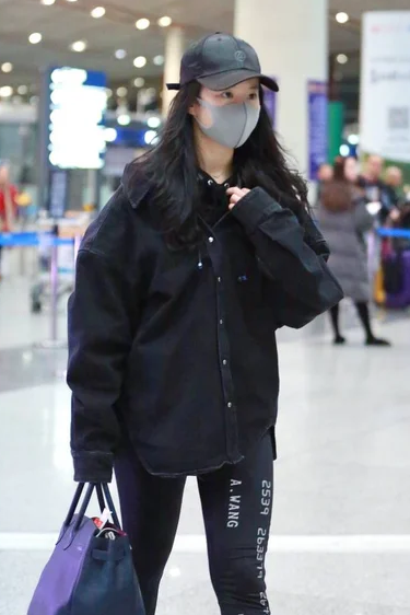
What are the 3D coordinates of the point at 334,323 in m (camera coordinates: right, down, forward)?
(1.13, 0.14, 10.85)

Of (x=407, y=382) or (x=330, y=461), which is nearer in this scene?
(x=330, y=461)

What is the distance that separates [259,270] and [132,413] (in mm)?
410

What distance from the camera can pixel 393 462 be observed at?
6189mm

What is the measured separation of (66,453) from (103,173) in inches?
760

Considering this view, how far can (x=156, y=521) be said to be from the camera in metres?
2.74

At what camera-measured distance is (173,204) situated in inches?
102

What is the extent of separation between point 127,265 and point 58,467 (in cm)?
344

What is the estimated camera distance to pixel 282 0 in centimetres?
1570

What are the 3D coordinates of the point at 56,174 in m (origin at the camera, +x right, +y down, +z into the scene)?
(-1.34, -1.20, 11.18)

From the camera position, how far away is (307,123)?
16237mm

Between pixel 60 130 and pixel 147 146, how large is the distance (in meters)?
8.34

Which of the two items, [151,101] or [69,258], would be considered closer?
[69,258]

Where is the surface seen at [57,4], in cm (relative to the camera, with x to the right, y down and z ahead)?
(-183, -375, 1542)

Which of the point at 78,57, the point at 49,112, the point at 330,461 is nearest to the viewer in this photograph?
the point at 330,461

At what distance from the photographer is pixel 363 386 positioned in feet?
28.3

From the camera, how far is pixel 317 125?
16.2 metres

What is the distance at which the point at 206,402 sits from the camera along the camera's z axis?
260cm

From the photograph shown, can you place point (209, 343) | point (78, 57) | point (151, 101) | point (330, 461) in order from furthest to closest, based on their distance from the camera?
point (151, 101) > point (78, 57) > point (330, 461) > point (209, 343)

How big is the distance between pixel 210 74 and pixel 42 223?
389 inches

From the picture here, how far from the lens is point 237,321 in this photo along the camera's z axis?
2645 millimetres

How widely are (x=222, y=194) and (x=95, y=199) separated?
19826 millimetres

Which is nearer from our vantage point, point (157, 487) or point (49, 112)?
point (157, 487)
